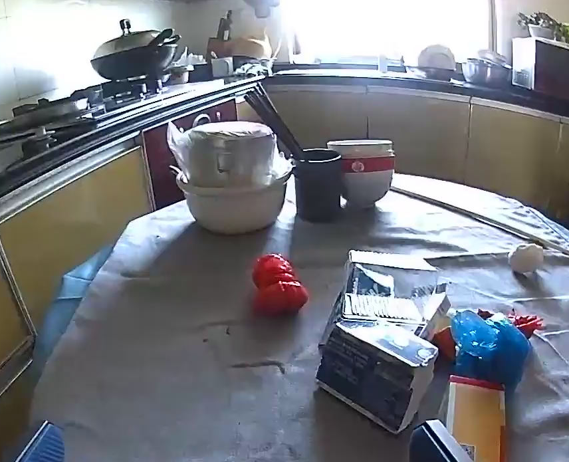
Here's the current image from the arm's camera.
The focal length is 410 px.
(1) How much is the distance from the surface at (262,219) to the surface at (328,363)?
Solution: 32.7 centimeters.
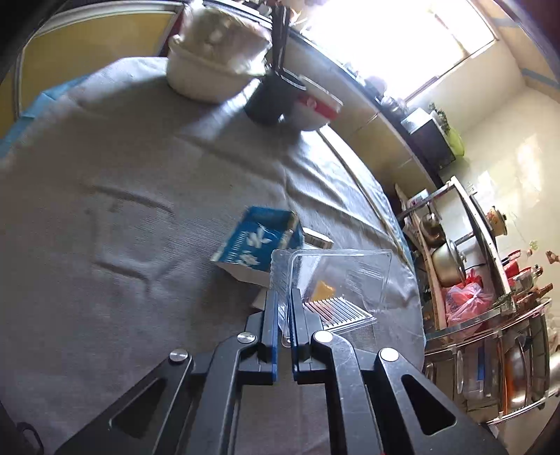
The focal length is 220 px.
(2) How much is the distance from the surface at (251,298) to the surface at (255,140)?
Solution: 25.1 centimeters.
